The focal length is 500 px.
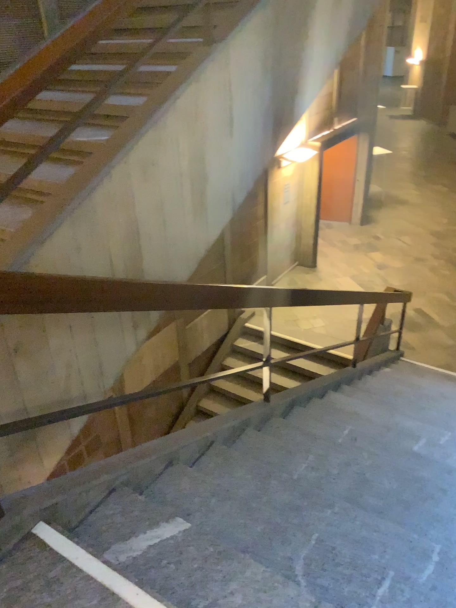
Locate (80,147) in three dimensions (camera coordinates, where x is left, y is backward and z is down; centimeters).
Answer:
(83, -286, -85)

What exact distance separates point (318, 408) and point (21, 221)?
2.55 meters

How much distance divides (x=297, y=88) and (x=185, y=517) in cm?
230

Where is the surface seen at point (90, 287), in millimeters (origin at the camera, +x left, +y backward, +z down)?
(446, -1642, -33)

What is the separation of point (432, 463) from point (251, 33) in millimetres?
2599

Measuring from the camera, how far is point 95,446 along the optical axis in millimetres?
2107

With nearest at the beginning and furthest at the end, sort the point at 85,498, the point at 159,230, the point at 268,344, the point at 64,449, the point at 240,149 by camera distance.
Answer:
the point at 85,498 → the point at 64,449 → the point at 159,230 → the point at 240,149 → the point at 268,344

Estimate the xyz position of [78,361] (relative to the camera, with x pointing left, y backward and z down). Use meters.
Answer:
(0.58, -1.96, 0.25)

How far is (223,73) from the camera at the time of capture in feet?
7.57

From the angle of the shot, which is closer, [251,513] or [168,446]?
[251,513]

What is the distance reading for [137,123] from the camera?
6.47ft

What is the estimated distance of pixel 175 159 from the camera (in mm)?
2168

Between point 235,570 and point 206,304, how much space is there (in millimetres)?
1051

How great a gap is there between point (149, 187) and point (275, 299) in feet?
3.35

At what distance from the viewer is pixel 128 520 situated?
6.05 ft

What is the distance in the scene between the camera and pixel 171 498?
2.07 metres

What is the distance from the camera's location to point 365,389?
4379mm

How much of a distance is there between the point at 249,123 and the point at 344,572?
2080 mm

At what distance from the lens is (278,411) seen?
3324 mm

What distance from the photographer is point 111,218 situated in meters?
1.95

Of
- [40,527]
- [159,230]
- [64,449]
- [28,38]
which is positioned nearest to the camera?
[40,527]

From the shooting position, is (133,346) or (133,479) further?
(133,346)
